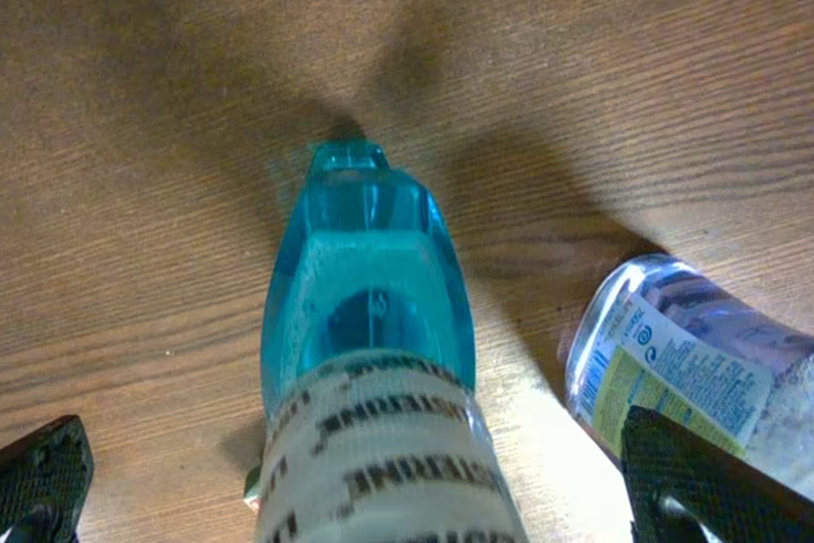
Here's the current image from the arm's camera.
To center the gripper's aim on the blue bottle located at (366, 292), which vertical direction in the camera picture?
Up
how far left-right is the blue bottle located at (366, 292) relative to the hand
(Unit: mm) A rough figure will do.
Right: 5 mm
How far into the scene is the blue bottle located at (366, 292), counting from the camera in mm? A rough figure will do.
80 mm
